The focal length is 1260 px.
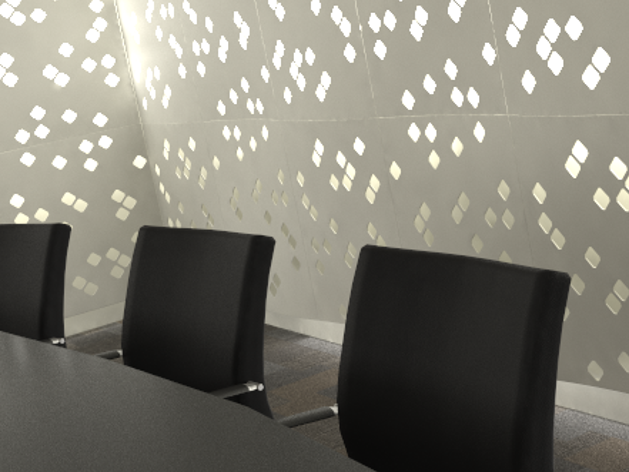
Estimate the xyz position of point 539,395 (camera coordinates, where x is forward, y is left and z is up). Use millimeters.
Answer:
(1364, -244, -174)

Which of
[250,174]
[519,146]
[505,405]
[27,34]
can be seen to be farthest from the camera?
[27,34]

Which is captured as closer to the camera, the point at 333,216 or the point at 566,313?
the point at 566,313

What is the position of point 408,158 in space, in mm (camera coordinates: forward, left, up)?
(3359, -250, 205)

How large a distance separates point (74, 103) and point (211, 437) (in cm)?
368

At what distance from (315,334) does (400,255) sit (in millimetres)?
2651

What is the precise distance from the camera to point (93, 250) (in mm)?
4947

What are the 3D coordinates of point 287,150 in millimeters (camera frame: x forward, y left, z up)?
(3955, 82, 266)

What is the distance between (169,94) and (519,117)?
227 cm

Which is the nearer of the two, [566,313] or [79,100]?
[566,313]

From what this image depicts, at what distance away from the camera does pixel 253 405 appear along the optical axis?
77.4 inches

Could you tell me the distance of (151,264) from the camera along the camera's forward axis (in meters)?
2.25

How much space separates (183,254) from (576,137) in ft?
3.14

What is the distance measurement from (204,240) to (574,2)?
38.7 inches

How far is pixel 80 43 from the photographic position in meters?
4.87

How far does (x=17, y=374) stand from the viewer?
1.83 meters

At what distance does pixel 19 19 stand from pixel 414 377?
367 centimetres

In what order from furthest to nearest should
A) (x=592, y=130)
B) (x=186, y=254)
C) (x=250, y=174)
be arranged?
(x=250, y=174), (x=592, y=130), (x=186, y=254)

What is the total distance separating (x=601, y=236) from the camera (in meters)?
2.71

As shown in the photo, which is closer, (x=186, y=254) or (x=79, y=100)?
(x=186, y=254)

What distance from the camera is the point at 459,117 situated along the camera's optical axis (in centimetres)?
312

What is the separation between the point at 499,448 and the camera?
140 centimetres

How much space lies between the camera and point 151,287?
2237 millimetres
